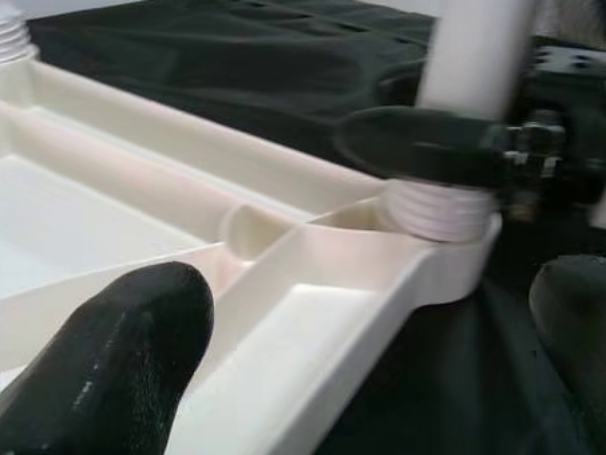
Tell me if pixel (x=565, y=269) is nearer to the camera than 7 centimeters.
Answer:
no
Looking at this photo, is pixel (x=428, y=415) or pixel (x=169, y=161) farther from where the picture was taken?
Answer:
pixel (x=169, y=161)
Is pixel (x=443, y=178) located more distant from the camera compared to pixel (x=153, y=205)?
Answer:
no
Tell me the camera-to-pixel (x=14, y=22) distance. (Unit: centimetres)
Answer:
35
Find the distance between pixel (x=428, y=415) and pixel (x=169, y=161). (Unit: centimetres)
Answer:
20
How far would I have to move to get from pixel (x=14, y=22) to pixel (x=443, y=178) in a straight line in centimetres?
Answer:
30
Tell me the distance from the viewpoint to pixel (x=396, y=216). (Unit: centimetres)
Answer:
22
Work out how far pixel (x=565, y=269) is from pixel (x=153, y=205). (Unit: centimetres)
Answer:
22
